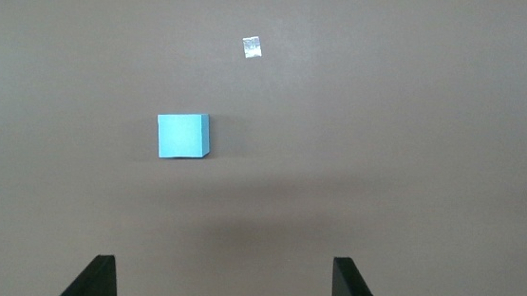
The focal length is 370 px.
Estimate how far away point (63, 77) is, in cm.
55.9
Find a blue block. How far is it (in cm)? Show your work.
Pixel: (183, 131)
Edges: (183, 113), (184, 156)
Apparent size = sqrt((184 - 183)^2 + (156 - 113)^2) = 43 px
Real size ≈ 5.8 cm
Depth = focal length * real size / apparent size = 370 * 5.8 / 43 = 49.9 cm
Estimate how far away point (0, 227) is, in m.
0.580
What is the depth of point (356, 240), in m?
0.555
